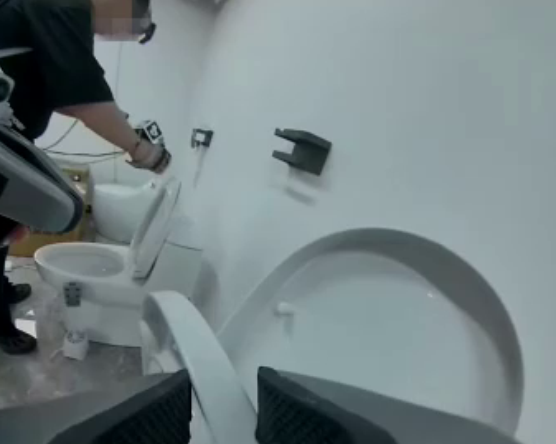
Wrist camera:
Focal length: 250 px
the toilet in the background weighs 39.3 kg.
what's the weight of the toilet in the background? 39.3 kg
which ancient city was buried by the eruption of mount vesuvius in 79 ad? pompeii was buried by that eruption, along with nearby herculaneum.
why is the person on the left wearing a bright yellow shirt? the shirt on the person at the left is actually black, not yellow.
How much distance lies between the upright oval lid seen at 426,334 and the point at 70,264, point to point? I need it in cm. 122.4 cm
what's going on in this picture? a gripper's dark fingers are by a raised white toilet seat and lid, while a person in dark clothes reaches toward another open toilet in the background.
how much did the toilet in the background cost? i can't tell what it cost from a photo.
